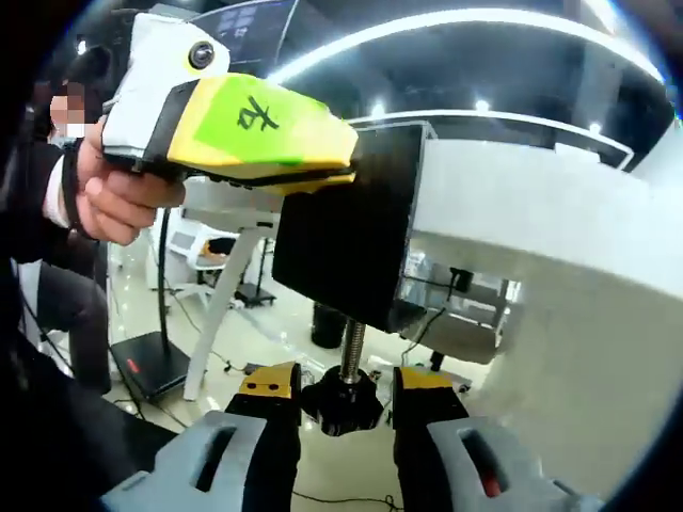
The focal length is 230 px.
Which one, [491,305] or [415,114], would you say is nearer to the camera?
[491,305]

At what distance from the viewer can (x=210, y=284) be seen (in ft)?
4.970

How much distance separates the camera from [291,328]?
5.243 feet

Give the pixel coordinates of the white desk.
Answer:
(555, 245)

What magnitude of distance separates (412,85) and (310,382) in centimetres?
341.4

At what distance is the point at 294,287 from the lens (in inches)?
2.88

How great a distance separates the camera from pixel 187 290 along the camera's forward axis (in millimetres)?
1401

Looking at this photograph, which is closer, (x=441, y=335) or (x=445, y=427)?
(x=445, y=427)

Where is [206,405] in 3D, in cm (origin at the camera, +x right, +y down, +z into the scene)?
(-57.6, 58.9, 61.5)

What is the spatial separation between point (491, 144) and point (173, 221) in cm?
193.7

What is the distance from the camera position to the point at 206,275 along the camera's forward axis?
4.922 ft

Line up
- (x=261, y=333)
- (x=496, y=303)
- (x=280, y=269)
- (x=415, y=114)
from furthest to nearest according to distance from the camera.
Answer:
(x=415, y=114) → (x=261, y=333) → (x=496, y=303) → (x=280, y=269)

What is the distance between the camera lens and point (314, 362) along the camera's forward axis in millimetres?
1212

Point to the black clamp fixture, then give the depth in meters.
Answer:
(358, 240), 0.058 meters

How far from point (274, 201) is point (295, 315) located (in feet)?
6.170

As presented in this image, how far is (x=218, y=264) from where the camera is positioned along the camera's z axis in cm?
136.3

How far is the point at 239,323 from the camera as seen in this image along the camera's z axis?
4.712 ft

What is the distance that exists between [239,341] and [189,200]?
1.277 meters

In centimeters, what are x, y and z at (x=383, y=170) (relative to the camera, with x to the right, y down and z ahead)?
(0.8, -2.2, 5.4)
